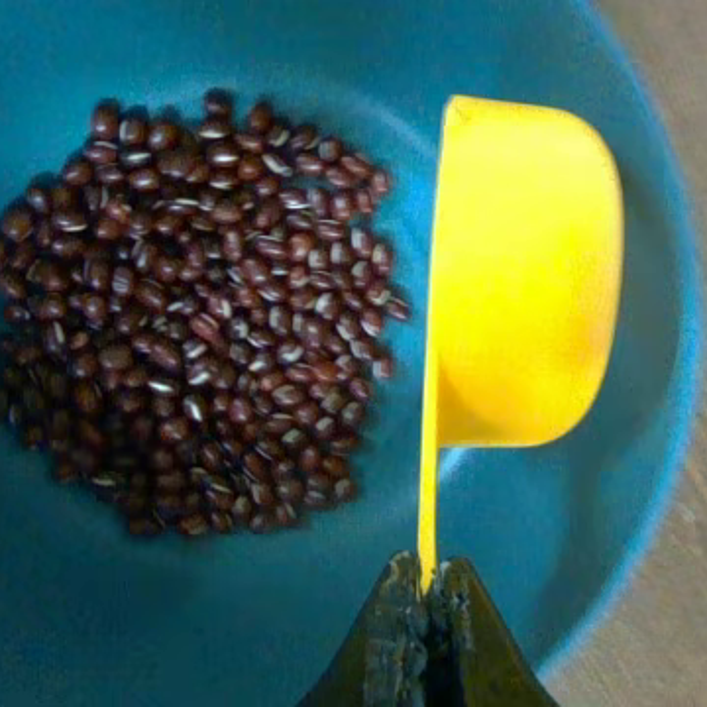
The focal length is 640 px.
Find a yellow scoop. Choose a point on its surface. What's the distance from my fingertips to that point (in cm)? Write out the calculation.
Where the fingertips would meet: at (437, 586), depth ≈ 9.5 cm
Yellow scoop: at (529, 193), depth ≈ 10.5 cm
Forward = object depth - fingertip depth = 10.5 - 9.5 = 1.0 cm
Right of the fingertips ≈ 1.5 cm
Down from the fingertips ≈ -6.1 cm
Distance = √(forward² + right² + down²) = √(1.0² + 1.5² + (-6.1)²) = 6.4 cm
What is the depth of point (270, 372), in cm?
16.6
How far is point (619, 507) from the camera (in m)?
0.129
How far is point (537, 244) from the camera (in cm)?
10.5
